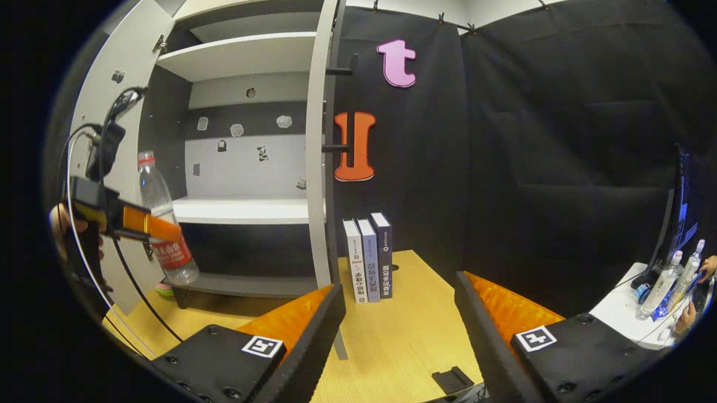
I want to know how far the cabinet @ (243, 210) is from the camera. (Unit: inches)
19.5 inches
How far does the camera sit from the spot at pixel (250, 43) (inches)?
15.3 inches
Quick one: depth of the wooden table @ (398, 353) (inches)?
18.2 inches
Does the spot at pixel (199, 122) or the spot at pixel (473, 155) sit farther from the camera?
the spot at pixel (473, 155)
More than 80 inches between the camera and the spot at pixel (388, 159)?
no
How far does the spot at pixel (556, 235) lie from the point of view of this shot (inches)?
25.4 inches
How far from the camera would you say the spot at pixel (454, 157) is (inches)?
40.0 inches
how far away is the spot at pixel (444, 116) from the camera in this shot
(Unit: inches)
38.1 inches
